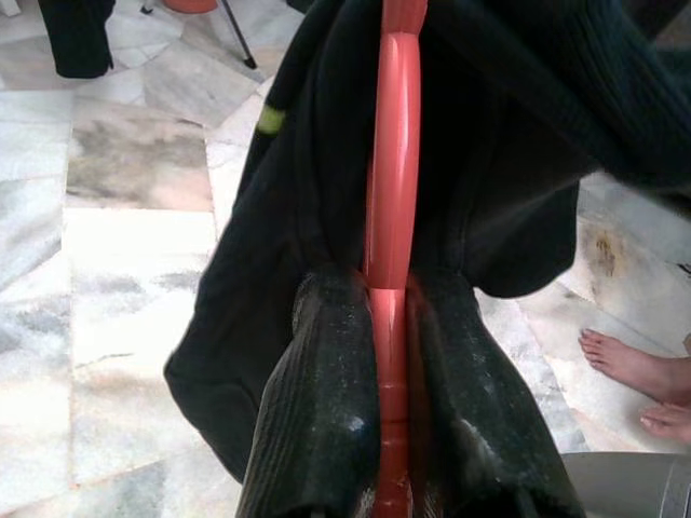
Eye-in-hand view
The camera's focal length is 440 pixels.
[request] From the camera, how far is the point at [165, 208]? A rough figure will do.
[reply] 921 mm
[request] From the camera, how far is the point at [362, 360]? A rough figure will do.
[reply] 62 mm
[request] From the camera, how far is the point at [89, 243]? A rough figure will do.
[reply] 851 mm
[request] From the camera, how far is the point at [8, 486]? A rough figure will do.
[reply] 633 mm
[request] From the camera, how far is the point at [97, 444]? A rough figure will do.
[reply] 679 mm
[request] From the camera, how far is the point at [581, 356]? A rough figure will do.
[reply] 935 mm
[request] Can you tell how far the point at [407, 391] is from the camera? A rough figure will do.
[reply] 72 mm
